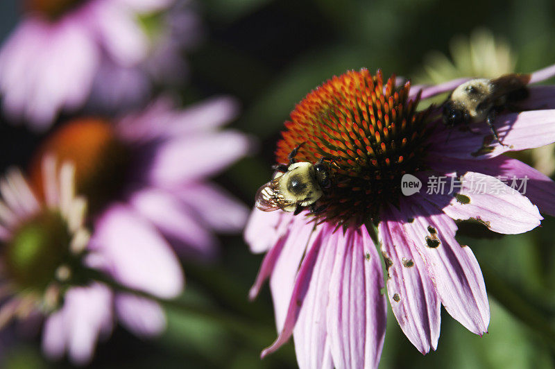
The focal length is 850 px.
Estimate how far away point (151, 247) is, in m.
0.230
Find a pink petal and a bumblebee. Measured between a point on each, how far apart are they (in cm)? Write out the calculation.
Pink petal: at (408, 284), depth ~ 14.9 cm
Bumblebee: at (484, 100), depth ~ 15.9 cm
Difference in the image plane ~ 3.7 cm
Depth difference = 15.9 - 14.9 = 1.0 cm
Straight-line distance = sqrt(difference in the image plane**2 + depth difference**2) = sqrt(3.7**2 + 1.0**2) = 3.8 cm
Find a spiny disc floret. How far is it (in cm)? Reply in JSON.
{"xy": [358, 141], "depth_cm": 16.1}
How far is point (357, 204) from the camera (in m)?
0.161
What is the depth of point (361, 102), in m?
0.167
